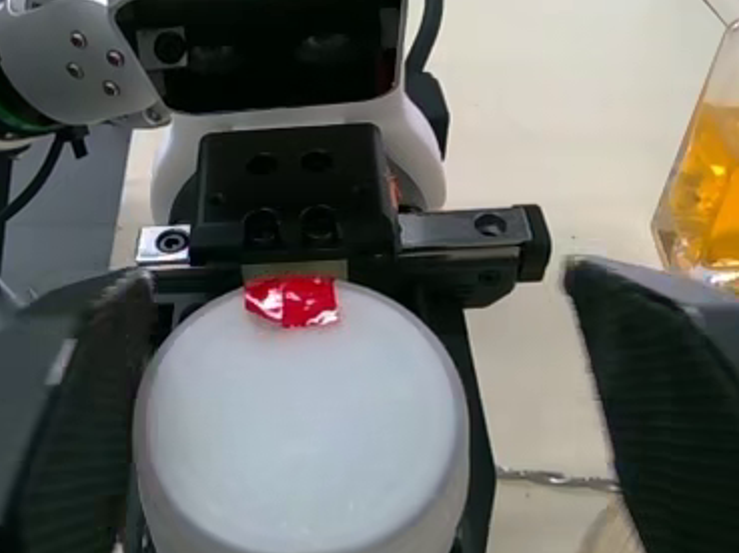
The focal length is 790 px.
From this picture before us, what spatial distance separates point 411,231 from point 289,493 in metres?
0.065

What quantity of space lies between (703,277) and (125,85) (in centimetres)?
25.8

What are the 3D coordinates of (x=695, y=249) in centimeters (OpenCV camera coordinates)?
(14.0, -1.2, 35.4)

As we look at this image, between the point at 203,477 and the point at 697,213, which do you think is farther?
the point at 697,213

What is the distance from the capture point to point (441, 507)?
87mm

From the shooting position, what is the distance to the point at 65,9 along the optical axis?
0.232 m

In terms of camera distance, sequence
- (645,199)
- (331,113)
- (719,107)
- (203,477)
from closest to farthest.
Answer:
(203,477) → (331,113) → (719,107) → (645,199)

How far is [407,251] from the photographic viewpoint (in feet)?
0.447

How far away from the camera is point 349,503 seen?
3.30 inches

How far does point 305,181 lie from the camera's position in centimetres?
13.9

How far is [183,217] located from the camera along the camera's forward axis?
0.498 ft

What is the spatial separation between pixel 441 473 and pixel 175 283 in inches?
2.56

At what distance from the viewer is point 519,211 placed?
14.1 cm

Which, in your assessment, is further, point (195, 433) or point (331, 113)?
point (331, 113)

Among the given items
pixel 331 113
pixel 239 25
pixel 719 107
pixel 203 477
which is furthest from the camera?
pixel 719 107

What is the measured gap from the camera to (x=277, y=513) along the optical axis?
0.272 ft

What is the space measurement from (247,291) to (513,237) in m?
0.054

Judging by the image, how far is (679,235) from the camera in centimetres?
36.2

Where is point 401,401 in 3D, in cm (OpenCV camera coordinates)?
(0.3, 1.4, 9.2)

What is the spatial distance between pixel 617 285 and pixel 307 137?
68mm

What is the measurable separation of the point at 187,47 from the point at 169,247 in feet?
0.125

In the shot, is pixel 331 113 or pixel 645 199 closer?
pixel 331 113

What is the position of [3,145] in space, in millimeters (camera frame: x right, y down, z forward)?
(-140, -50, 285)
